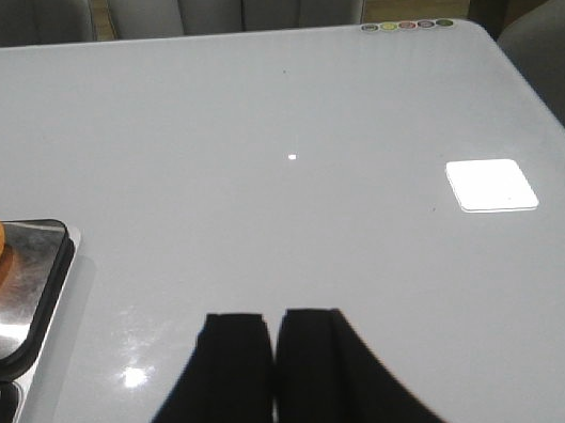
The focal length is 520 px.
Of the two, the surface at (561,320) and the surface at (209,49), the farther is the surface at (209,49).
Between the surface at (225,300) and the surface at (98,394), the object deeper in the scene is the surface at (225,300).
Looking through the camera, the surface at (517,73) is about 0.676m away.
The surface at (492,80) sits 0.666m from the camera.
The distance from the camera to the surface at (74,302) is 0.430m.
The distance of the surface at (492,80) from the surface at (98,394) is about 0.569m.
